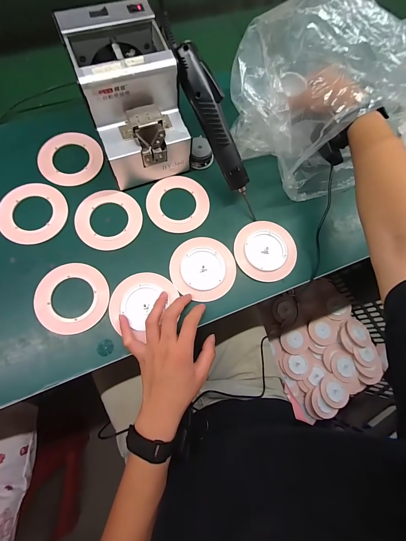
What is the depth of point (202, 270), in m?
0.404
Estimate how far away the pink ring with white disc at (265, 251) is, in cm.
42.6
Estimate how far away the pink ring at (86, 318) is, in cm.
38.3
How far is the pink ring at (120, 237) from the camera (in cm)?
41.9
